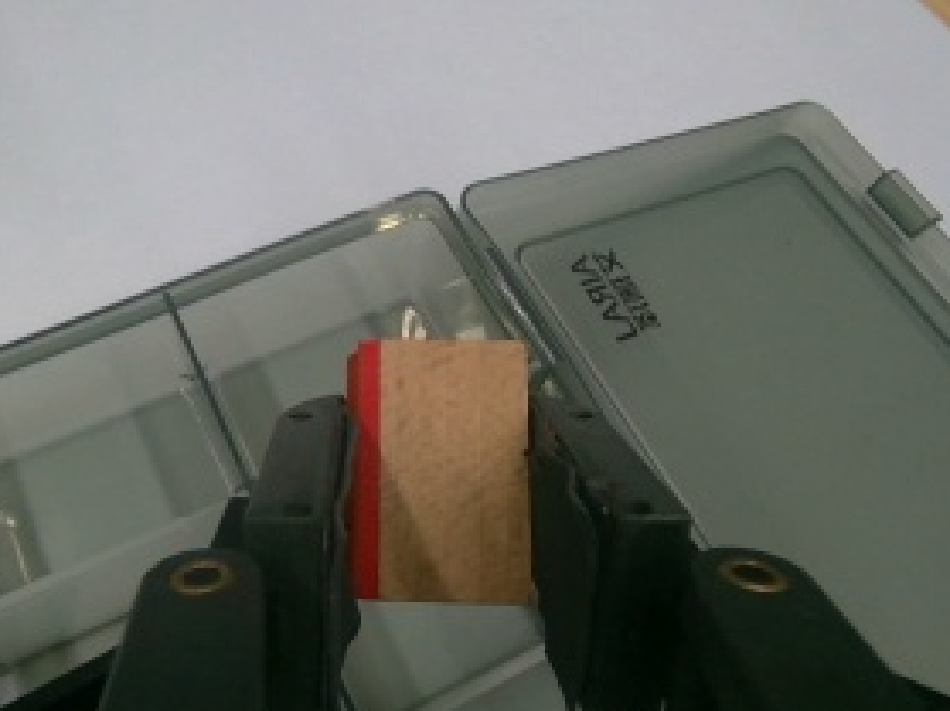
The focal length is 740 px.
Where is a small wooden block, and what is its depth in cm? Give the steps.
Position in the image: (454, 464)
Endpoints: (440, 341), (440, 600)
Size in pixels = 600 − 341 = 259 px
Physical size ≈ 2.9 cm
Depth = focal length × physical size / size in pixels = 740 × 2.9 / 259 = 8.3 cm
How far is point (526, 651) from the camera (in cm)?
16.6
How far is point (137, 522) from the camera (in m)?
0.17
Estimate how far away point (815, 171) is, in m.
0.22
